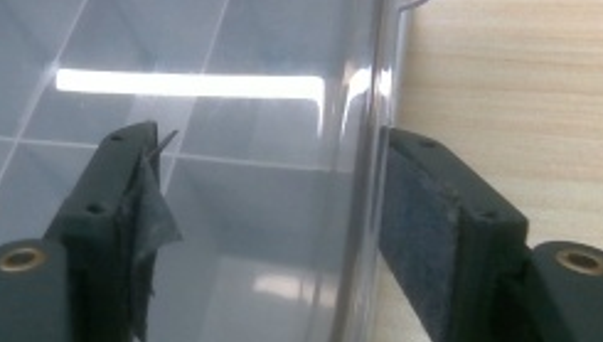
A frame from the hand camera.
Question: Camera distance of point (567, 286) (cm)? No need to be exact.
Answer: 7 cm

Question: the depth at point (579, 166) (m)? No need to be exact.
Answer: 0.20 m

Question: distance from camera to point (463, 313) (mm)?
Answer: 78 mm

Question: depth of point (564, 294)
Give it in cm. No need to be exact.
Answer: 7 cm

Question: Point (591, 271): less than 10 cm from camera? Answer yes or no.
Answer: Yes

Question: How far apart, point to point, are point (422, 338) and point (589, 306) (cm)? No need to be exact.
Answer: 12 cm

